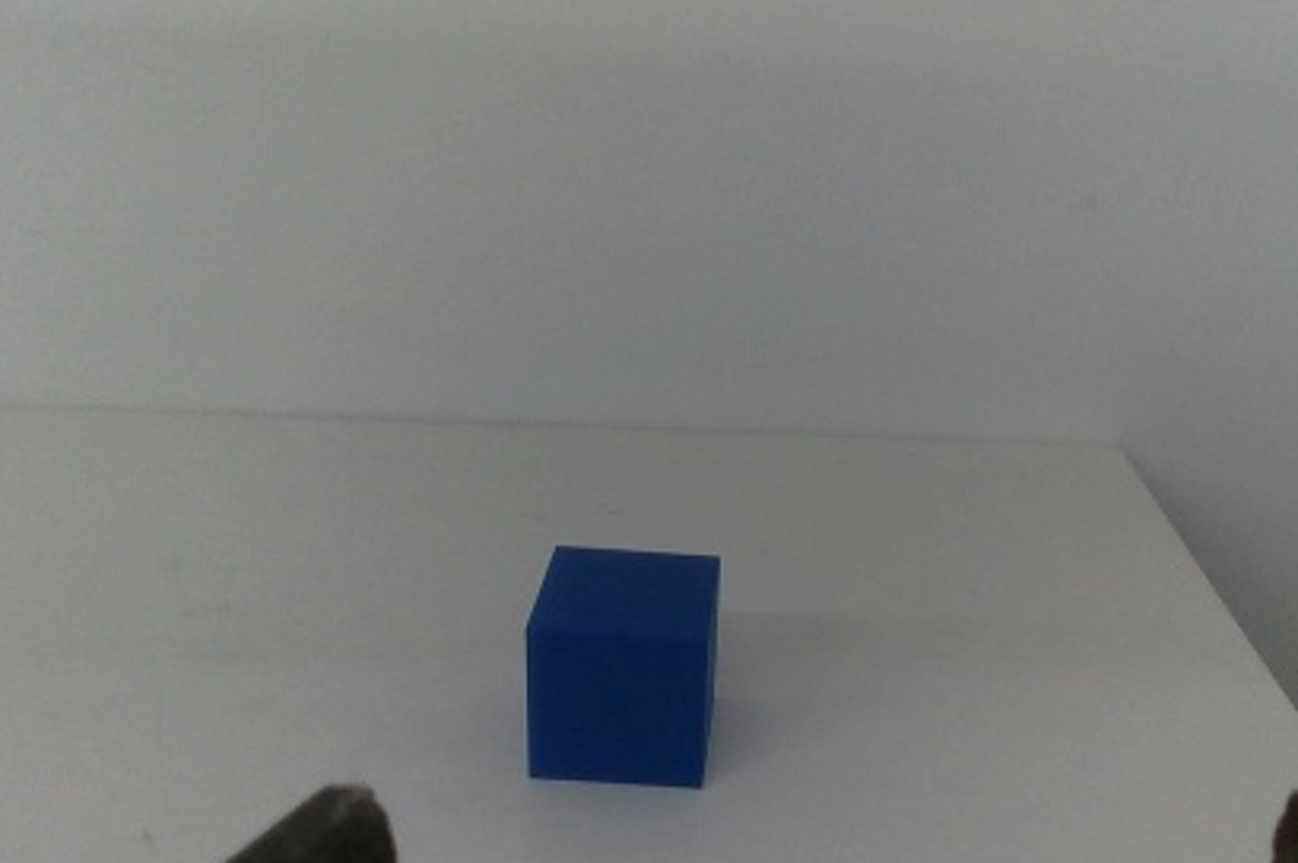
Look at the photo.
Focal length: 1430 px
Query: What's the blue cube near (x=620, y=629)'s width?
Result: 5.1 cm
